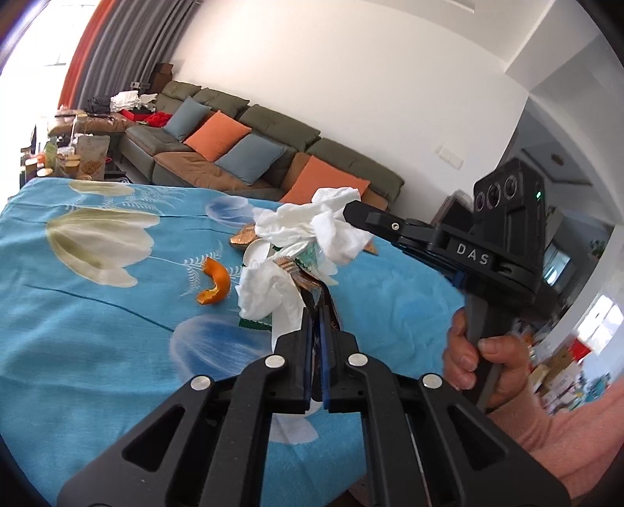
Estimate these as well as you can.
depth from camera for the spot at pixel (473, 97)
Approx. 127 centimetres.
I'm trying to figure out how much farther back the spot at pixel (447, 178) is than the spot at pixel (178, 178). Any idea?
Approx. 32 centimetres.
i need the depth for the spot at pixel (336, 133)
Approx. 168 centimetres.
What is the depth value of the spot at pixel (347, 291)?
Approx. 33 centimetres.
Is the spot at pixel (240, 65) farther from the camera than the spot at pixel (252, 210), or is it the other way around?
The spot at pixel (240, 65).
